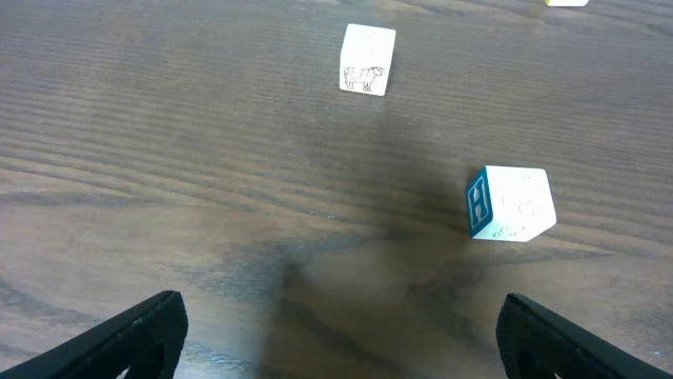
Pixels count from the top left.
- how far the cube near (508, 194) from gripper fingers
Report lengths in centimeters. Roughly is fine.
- About 11 centimeters.
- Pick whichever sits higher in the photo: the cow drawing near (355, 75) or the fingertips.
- In the photo, the cow drawing near (355, 75) appears higher than the fingertips.
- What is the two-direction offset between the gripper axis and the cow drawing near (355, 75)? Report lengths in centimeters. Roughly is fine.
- 1 centimeter to the right, then 4 centimeters up.
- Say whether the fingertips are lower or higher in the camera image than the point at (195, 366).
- In the camera image, the fingertips appear higher than the point at (195, 366).
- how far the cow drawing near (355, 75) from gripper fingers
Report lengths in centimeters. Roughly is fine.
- About 16 centimeters.
